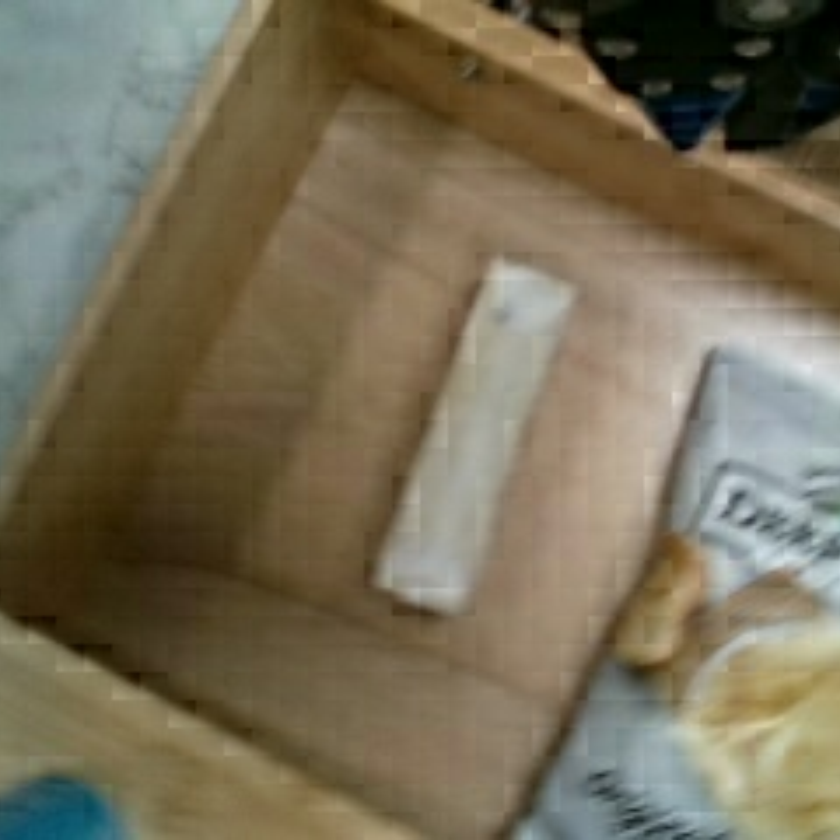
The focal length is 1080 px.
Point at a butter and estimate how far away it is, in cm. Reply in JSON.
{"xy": [474, 435], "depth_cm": 35.5}
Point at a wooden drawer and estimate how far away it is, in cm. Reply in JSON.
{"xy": [183, 260], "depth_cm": 34.2}
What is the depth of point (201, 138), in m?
0.317
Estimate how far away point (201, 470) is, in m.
0.392
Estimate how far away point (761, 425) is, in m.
0.358
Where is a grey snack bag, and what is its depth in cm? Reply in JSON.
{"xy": [834, 603], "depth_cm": 33.4}
